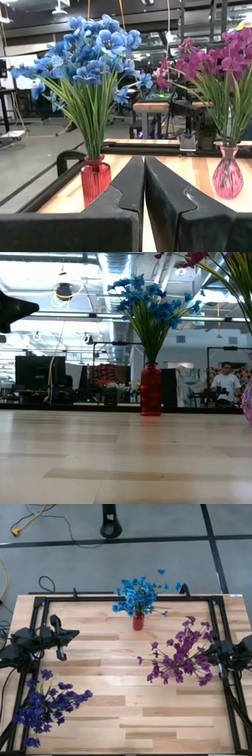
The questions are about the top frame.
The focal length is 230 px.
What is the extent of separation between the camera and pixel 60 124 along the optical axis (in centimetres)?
517.0

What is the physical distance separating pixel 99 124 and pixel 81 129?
33mm

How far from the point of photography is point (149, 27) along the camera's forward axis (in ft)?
14.974

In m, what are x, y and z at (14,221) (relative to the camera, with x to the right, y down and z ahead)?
(-0.017, 0.015, 0.035)

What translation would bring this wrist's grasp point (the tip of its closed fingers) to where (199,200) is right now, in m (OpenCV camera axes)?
(0.013, 0.001, -0.045)

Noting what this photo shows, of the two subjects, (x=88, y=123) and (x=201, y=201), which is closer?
(x=201, y=201)

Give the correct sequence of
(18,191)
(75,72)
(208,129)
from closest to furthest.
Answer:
(75,72) < (208,129) < (18,191)

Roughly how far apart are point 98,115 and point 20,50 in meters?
5.553

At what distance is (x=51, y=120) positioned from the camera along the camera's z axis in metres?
5.557

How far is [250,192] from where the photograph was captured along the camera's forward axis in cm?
49.7

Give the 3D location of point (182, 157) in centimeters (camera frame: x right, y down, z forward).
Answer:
(18.2, 10.0, 72.6)

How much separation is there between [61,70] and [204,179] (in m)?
0.443

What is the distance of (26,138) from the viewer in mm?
4357

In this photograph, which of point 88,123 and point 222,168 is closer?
point 88,123

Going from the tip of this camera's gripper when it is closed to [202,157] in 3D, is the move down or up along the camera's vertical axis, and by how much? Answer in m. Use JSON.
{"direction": "down", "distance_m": 0.078}

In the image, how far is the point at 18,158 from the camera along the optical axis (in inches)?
129.25

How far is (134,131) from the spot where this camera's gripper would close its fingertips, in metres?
2.718

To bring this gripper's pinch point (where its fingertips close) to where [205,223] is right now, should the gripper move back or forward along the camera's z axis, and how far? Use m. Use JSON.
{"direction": "back", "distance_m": 0.065}

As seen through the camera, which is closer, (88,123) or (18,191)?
(88,123)

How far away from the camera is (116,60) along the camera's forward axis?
0.939 ft

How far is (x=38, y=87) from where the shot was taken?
0.323 metres

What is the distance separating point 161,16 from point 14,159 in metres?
3.721

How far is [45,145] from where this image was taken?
3830 millimetres

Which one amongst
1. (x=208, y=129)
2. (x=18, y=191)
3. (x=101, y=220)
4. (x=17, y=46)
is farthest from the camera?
(x=17, y=46)

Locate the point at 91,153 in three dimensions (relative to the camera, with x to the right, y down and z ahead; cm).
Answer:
(-5.8, 4.5, 37.8)

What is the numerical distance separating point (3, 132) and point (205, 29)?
4.335 meters

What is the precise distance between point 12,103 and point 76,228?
5502 millimetres
